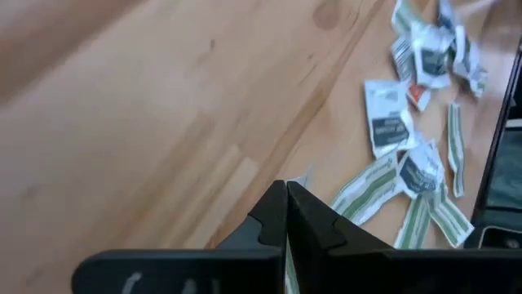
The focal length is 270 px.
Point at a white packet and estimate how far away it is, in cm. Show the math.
Pixel: (390, 121)
Edges: (383, 80), (394, 150)
Size in pixels = sqrt((394 - 383)^2 + (150 - 80)^2) = 71 px
Physical size ≈ 5.0 cm
Distance = focal length * physical size / size in pixels = 270 * 5.0 / 71 = 19.0 cm
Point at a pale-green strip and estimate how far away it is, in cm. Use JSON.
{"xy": [357, 203], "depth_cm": 16.7}
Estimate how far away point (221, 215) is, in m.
0.12
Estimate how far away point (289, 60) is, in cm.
14.4
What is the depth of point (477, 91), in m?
0.27
